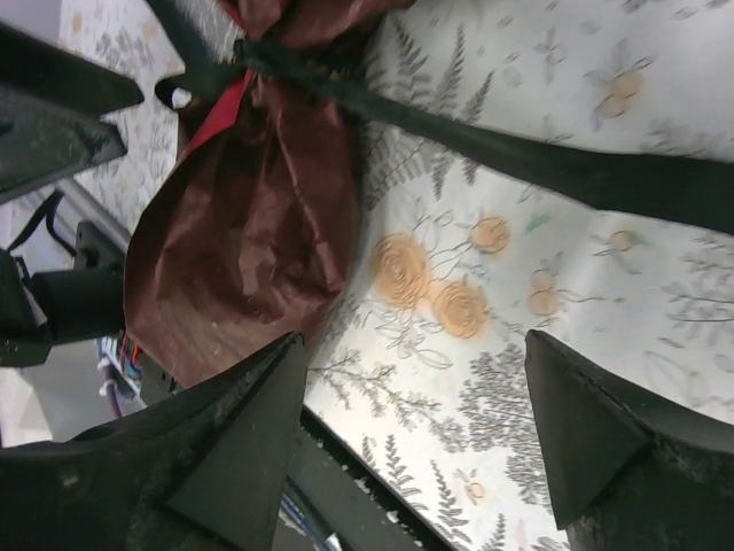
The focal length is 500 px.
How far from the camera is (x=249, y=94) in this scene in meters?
0.231

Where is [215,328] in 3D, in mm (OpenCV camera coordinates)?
(-81, 29, 277)

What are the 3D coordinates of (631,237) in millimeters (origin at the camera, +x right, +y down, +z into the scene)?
(102, -15, 181)

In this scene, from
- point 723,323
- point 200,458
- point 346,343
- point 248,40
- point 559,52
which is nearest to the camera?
point 200,458

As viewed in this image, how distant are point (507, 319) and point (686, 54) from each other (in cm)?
12.3

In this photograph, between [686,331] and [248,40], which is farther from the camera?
[248,40]

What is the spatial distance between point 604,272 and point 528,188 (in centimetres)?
4.8

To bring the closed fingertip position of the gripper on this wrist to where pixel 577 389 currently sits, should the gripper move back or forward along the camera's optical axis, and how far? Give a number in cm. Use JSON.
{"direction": "back", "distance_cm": 5.3}

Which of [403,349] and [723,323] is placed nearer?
[723,323]

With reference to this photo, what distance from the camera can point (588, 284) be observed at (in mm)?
194

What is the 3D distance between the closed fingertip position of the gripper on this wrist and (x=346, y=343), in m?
0.146

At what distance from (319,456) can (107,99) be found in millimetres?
233

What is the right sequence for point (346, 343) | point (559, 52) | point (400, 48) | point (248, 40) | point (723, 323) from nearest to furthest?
point (723, 323), point (559, 52), point (248, 40), point (400, 48), point (346, 343)

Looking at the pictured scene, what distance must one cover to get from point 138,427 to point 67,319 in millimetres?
381

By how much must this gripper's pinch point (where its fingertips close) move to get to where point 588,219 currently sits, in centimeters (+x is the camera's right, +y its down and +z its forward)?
(7.5, -4.2, 4.3)

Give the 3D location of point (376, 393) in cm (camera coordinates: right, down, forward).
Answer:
(0.6, 6.6, 27.9)

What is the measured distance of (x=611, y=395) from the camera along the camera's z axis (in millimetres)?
89

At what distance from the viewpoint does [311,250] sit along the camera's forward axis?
0.247m

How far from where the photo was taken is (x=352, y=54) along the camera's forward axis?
0.256m

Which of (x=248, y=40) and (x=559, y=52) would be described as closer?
(x=559, y=52)

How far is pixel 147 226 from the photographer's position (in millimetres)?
288

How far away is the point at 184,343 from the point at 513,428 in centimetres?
18.8

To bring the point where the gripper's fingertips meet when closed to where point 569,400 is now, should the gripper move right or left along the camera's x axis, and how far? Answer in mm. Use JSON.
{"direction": "right", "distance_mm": 28}

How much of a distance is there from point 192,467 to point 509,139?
0.596 feet

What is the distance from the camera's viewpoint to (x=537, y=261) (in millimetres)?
208

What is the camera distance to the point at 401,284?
25.9 centimetres

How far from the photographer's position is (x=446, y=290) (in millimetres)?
241
